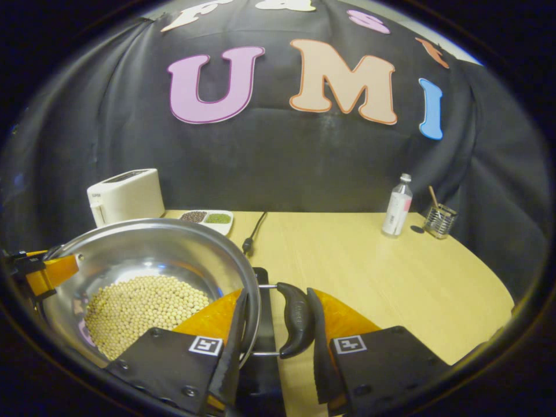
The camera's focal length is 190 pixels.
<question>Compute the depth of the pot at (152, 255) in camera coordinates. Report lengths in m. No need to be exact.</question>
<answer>0.21 m</answer>
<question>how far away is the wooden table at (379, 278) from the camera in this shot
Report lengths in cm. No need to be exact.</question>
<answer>31 cm</answer>
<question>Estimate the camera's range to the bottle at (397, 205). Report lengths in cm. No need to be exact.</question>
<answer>43 cm</answer>
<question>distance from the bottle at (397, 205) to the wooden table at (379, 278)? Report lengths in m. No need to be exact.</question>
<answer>0.24 m</answer>
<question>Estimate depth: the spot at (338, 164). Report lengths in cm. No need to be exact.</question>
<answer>54 cm</answer>
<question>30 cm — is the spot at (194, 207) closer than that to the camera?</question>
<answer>no</answer>
